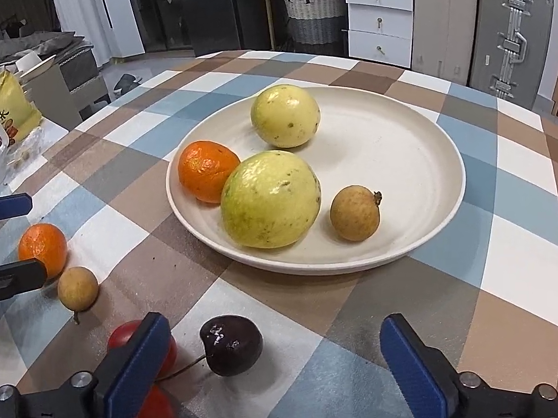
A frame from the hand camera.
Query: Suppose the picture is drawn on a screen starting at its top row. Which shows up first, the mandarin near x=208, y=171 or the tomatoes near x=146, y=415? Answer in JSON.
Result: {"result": "the mandarin"}
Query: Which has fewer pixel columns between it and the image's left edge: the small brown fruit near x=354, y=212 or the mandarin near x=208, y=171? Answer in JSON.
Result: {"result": "the mandarin"}
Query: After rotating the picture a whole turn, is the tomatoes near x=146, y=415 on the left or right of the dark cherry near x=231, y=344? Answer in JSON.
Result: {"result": "left"}
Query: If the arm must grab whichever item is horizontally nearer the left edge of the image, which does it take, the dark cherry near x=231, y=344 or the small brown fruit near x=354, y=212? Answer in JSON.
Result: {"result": "the dark cherry"}
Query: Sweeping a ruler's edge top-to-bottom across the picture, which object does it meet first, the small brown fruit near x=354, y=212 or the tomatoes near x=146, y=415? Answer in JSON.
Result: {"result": "the small brown fruit"}
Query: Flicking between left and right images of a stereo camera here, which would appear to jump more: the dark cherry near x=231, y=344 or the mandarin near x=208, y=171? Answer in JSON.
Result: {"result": "the dark cherry"}
